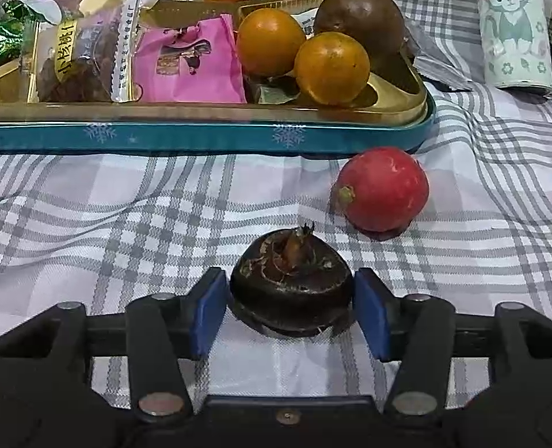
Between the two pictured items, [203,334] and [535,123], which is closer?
[203,334]

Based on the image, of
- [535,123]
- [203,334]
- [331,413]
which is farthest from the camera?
[535,123]

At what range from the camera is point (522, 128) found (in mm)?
268

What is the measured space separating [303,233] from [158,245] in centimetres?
6.4

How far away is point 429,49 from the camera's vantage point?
309 mm

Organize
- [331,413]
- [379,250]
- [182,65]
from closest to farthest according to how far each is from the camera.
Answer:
[331,413] → [379,250] → [182,65]

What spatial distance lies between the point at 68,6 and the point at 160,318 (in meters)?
0.266

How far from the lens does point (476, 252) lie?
0.192 meters

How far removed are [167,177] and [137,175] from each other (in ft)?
0.052

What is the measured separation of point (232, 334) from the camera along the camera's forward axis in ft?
0.512

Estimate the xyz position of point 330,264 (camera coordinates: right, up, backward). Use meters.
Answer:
(0.019, -0.015, -0.153)

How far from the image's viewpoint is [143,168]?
0.209m

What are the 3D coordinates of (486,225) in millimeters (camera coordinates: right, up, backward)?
(107, -3, -201)

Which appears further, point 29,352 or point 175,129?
point 175,129

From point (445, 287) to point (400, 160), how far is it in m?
0.060

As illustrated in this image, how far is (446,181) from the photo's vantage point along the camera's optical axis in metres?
0.217

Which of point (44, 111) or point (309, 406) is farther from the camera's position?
point (44, 111)

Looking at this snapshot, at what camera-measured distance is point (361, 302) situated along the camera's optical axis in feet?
0.436

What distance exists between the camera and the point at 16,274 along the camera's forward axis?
15.6 centimetres

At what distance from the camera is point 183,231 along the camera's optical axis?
0.607ft

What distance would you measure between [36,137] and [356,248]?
0.175m

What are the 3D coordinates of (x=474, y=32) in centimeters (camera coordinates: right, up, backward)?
(19.1, 18.0, -35.0)

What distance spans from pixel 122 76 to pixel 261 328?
0.140 m
